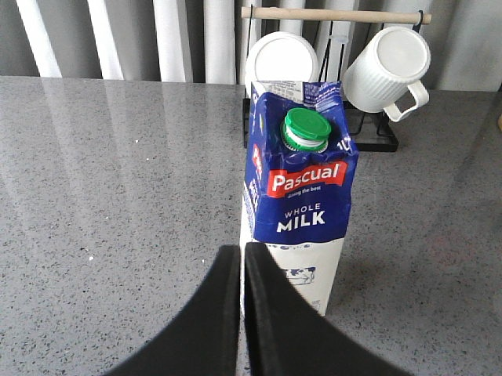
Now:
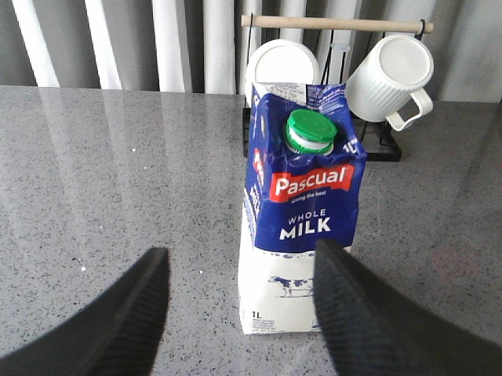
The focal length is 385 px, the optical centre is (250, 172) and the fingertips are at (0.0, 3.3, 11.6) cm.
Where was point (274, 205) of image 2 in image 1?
[271, 200]
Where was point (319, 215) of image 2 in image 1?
[314, 208]
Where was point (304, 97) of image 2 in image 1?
[301, 95]
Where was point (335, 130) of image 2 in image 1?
[329, 128]
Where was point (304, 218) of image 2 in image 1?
[300, 211]
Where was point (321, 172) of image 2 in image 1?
[316, 169]
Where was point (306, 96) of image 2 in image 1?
[303, 94]
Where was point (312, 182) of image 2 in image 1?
[307, 178]
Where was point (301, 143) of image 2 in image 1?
[297, 141]
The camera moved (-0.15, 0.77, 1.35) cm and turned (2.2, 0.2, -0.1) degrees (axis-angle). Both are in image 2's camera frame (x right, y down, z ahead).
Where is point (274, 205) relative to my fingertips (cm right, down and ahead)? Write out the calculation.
In image 1: (271, 200)
Lens distortion: small
Without the rotation = (271, 200) rotated by (-2.2, -0.2, 0.1) degrees = (270, 215)
Shift in y = 215 - 205 = 10 px
Pixels from centre = 215 - 172 = 43 px
Depth = (focal length * move down - pixels from centre * move ahead) / shift = (385 * 0.77 - 43 * 1.35) / 10 = (296.45 - 58.05) / 10 = 238.4 / 10 = 23.8 cm
Right of the camera = (x - centre x) * depth / focal length = (274 - 250) * 23.8 / 385 = 1.5 cm
Down from the camera = (y - centre y) * depth / focal length = (205 - 172) * 23.8 / 385 = 2.0 cm
Offset = (right, down, depth) - fingertips = (1.5, 2.0, 23.8) - (0.0, 3.3, 11.6) = (1.5, -1.3, 12.2) cm
Between the fingers? no
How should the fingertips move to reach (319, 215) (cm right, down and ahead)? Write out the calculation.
In image 1: (314, 208)
Lens distortion: small
Without the rotation = (314, 208) rotated by (-2.2, -0.2, 0.1) degrees = (313, 223)
Shift in y = 223 - 215 = 8 px, too small to triangulate
Depth by eye ~ 25.0 cm
Right of the camera = (x - centre x) * depth / focal length = (319 - 250) * 25.0 / 385 = 4.5 cm
Down from the camera = (y - centre y) * depth / focal length = (215 - 172) * 25.0 / 385 = 2.8 cm
Offset = (right, down, depth) - fingertips = (4.5, 2.8, 25.0) - (0.0, 3.3, 11.6) = (4.5, -0.5, 13.4) cm
Between the fingers? no
